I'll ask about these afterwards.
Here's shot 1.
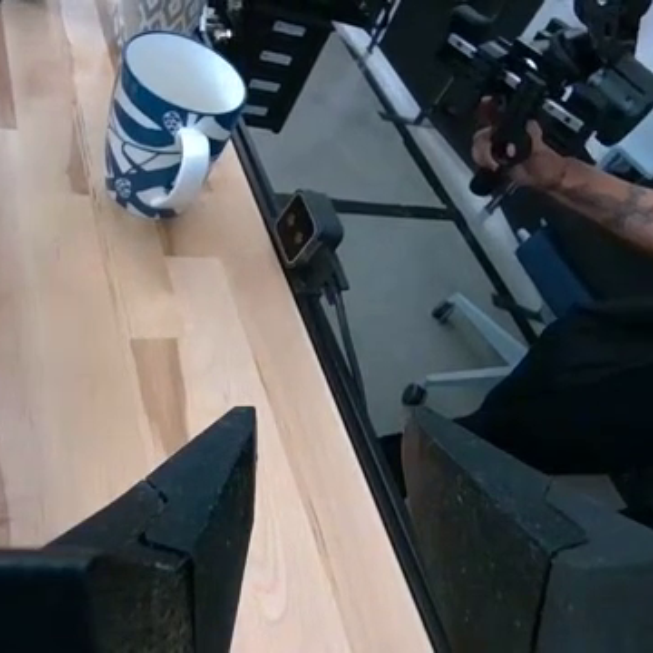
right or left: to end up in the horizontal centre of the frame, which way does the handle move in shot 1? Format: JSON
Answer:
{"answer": "right"}
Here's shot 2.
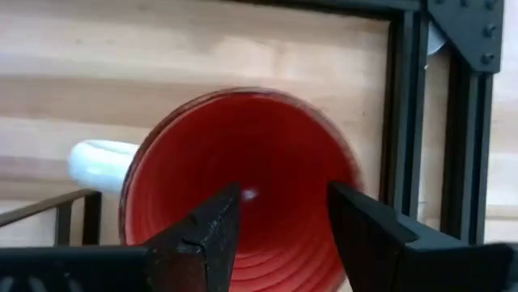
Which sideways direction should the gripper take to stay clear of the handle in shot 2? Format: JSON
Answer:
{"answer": "right"}
